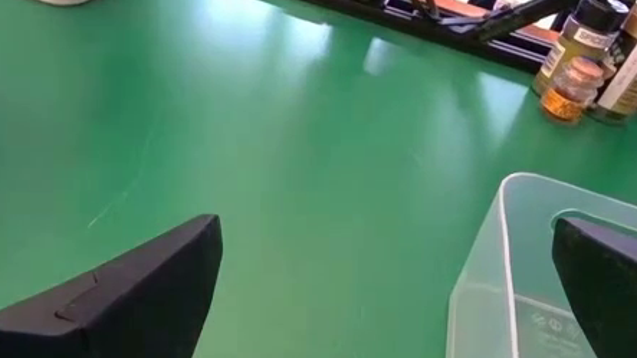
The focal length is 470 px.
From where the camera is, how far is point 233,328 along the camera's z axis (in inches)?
9.18

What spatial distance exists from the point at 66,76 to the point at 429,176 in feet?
0.921

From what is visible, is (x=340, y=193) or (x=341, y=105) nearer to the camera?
(x=340, y=193)

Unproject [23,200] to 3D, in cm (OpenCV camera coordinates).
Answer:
(-16.4, 1.2, 26.4)

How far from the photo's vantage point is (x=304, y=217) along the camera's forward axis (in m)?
0.294

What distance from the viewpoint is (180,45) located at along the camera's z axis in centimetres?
41.1

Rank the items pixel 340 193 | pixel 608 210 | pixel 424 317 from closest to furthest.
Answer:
pixel 608 210, pixel 424 317, pixel 340 193

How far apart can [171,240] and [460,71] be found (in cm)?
45.0

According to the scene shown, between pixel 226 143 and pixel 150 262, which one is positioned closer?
pixel 150 262

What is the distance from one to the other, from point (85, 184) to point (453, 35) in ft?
1.336

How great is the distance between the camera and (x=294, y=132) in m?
0.352

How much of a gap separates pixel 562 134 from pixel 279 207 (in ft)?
0.966

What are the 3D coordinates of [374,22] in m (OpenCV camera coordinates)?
(0.065, -0.181, 0.526)

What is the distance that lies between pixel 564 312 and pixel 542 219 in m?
0.071

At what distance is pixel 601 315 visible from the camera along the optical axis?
0.088 meters

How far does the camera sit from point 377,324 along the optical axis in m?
0.250

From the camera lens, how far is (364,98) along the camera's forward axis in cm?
40.7

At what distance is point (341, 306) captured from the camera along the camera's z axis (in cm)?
25.3

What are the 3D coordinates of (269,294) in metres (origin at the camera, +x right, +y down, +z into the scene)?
(-0.026, 0.061, 0.250)

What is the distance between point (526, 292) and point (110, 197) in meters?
0.252

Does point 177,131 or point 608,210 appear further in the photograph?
point 177,131

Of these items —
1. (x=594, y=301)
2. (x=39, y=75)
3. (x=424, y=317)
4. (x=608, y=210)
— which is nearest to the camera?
(x=594, y=301)

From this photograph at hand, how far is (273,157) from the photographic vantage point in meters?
0.329
